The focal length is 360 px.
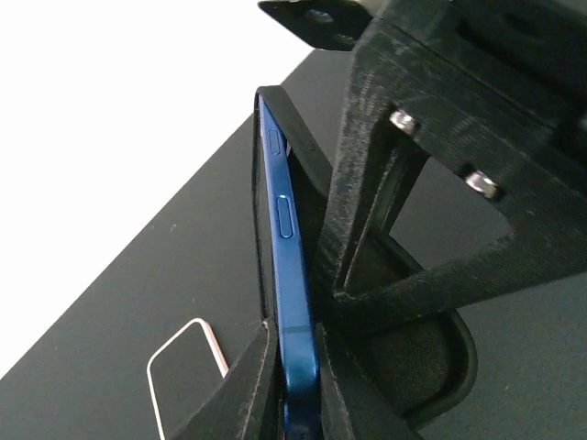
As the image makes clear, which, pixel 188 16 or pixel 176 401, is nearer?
pixel 176 401

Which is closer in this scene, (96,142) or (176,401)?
(176,401)

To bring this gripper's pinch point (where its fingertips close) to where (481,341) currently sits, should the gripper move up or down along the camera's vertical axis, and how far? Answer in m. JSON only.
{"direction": "down", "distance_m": 0.044}

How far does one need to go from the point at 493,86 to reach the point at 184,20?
562 mm

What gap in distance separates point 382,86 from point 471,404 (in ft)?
0.709

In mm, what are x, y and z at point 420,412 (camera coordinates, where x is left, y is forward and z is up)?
(-33, 95, -50)

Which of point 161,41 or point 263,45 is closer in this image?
point 161,41

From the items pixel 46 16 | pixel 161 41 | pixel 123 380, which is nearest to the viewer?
pixel 123 380

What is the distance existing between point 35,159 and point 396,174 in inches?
20.57

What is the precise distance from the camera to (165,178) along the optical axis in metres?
0.574

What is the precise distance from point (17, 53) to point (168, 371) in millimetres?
408

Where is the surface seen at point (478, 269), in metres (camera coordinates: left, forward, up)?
(-0.037, 0.072, -0.009)

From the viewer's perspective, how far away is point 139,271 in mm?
501

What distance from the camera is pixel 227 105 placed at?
594 mm

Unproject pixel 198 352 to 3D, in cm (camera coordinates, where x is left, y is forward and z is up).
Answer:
(9.1, 34.2, -12.3)

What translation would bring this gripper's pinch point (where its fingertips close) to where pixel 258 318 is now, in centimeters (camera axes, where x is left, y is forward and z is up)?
(3.5, 24.6, -5.8)

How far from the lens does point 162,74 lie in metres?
0.521

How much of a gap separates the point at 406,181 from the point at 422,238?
212mm

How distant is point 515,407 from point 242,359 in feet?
0.672

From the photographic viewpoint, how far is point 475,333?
0.782 feet

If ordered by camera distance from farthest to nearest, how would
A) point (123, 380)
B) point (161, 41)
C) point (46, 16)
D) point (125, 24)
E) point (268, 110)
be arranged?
1. point (161, 41)
2. point (125, 24)
3. point (46, 16)
4. point (123, 380)
5. point (268, 110)

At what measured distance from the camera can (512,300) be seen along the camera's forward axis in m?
0.239

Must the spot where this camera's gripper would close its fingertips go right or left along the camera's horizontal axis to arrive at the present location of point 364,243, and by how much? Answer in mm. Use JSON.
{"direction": "right", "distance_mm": 19}

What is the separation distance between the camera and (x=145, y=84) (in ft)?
1.683

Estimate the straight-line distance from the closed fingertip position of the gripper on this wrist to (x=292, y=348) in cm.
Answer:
1.9

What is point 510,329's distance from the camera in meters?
0.229

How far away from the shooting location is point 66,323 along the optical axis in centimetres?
52.1
